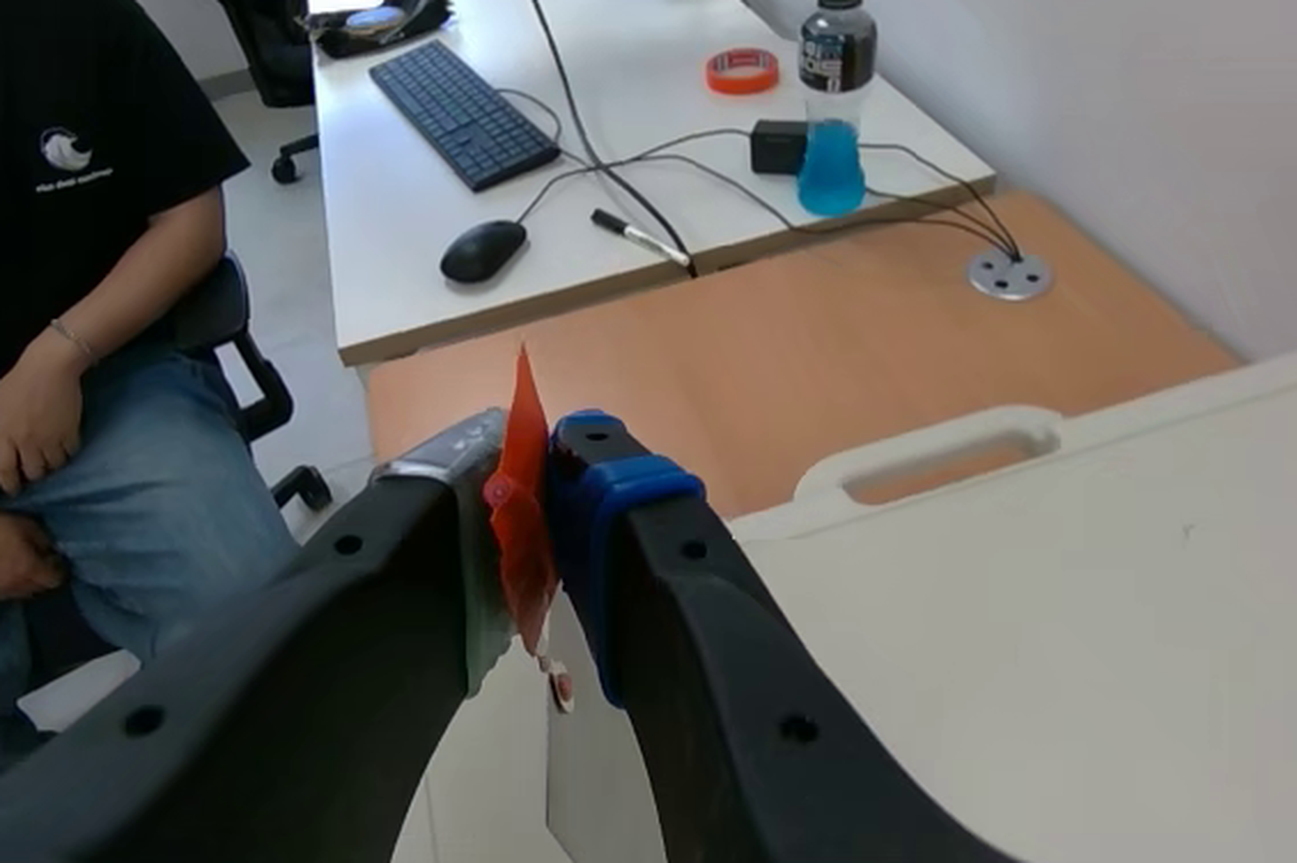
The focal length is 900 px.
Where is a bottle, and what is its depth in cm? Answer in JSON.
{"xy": [839, 37], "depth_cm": 78.8}
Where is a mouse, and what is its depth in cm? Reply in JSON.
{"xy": [487, 246], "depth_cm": 90.2}
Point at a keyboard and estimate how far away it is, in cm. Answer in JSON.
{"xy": [455, 109], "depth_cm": 113.9}
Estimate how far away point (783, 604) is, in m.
0.367
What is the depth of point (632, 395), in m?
0.775
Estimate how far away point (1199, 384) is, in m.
0.421
